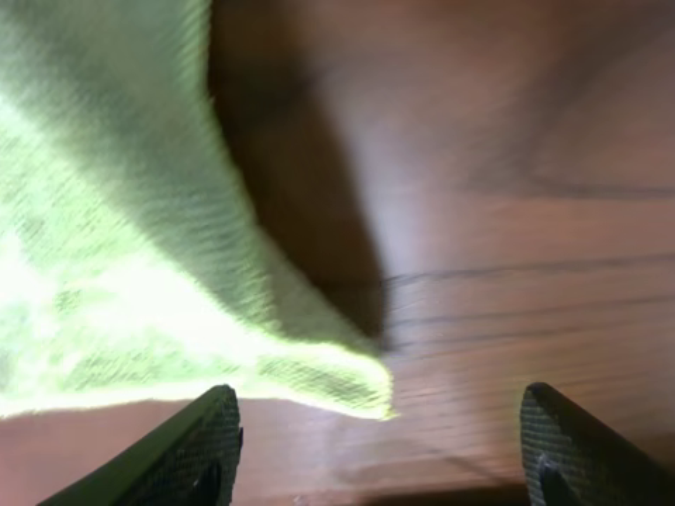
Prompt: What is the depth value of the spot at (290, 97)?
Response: 108 mm.

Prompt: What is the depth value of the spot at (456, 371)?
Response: 157 mm.

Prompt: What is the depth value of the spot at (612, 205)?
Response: 118 mm.

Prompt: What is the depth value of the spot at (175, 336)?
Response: 153 mm.

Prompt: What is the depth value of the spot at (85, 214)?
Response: 128 mm.

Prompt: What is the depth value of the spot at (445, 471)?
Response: 193 mm.

